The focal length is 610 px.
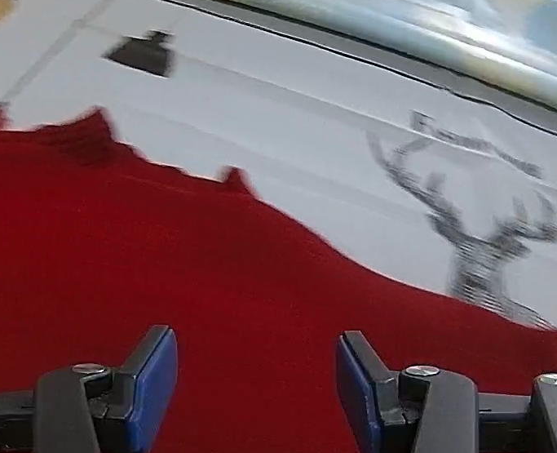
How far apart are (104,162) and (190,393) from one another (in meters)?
0.166

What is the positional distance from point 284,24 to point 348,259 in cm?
29.2

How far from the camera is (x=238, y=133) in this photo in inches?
17.69

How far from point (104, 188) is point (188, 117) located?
0.112m

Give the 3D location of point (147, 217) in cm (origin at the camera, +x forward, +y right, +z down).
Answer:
(35.6, -7.8, -0.5)

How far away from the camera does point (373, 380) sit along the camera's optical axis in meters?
0.104

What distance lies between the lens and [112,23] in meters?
0.509

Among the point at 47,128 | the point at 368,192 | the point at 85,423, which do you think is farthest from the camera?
the point at 368,192

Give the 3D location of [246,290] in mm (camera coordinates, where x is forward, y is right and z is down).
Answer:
(338, -18, 36)

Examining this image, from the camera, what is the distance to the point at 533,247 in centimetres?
43.9

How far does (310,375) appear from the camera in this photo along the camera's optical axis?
1.018 ft

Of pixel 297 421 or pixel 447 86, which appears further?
pixel 447 86

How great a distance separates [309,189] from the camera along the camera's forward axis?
428 mm

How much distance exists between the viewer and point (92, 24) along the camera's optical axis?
50.2 cm

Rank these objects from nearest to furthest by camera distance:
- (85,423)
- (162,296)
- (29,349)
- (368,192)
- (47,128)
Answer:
(85,423)
(29,349)
(162,296)
(47,128)
(368,192)

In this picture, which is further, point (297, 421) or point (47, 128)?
point (47, 128)

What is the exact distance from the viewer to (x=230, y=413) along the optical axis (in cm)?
28.7

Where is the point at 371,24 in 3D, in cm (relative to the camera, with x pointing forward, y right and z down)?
(58.0, 9.4, -20.0)

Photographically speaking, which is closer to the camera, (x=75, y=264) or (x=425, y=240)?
(x=75, y=264)

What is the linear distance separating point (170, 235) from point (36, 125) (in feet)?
0.485

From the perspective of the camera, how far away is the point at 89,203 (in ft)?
1.155

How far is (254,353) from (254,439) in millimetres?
49

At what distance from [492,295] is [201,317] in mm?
202
